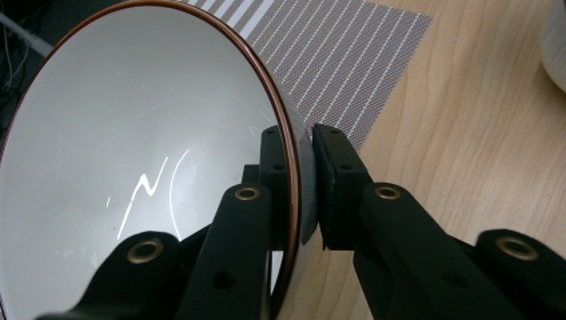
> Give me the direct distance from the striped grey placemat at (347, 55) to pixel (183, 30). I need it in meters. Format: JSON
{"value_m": 0.172}
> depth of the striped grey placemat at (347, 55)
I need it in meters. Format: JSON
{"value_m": 0.256}
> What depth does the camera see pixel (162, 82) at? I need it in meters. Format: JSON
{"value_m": 0.158}
